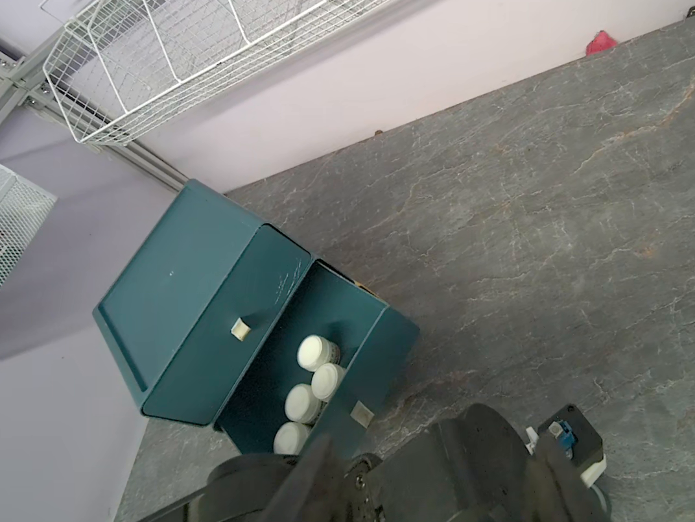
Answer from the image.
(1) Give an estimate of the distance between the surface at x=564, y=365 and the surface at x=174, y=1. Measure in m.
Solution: 0.675
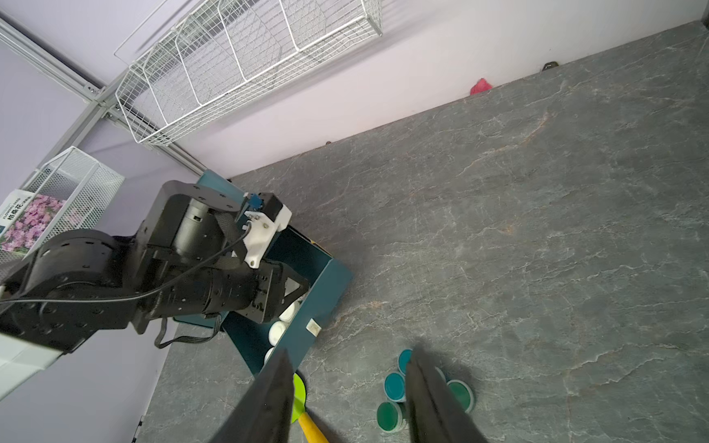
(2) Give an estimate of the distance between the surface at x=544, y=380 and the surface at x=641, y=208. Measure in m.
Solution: 0.247
